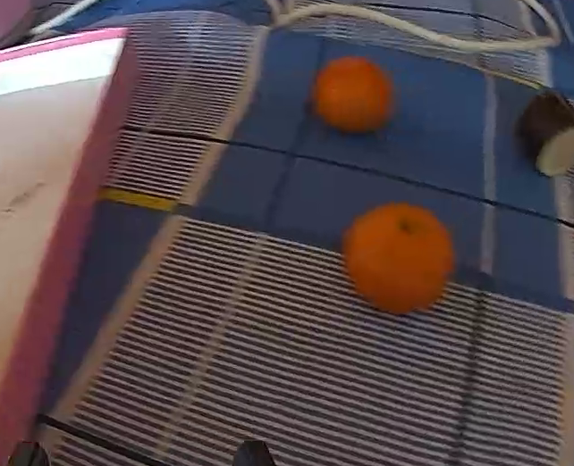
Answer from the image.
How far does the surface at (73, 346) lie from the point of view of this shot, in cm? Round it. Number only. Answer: 19
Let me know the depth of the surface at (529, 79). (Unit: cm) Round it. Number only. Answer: 30
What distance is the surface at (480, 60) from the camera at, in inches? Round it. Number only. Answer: 12
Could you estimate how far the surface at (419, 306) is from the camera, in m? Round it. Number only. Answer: 0.19
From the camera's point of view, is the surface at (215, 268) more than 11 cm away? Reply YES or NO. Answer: YES
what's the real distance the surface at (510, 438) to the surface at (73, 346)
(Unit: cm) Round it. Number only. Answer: 16
